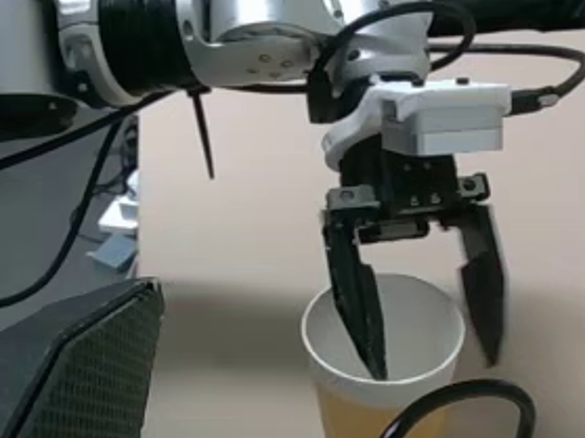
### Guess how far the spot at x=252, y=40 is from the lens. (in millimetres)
~391 millimetres

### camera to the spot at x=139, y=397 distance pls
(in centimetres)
~9.6 centimetres

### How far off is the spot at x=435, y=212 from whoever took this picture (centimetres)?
~38.2 centimetres

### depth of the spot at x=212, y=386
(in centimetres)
~45.0 centimetres

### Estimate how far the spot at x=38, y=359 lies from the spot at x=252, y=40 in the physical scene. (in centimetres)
~32.8 centimetres

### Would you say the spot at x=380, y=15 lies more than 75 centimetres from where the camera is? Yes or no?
no

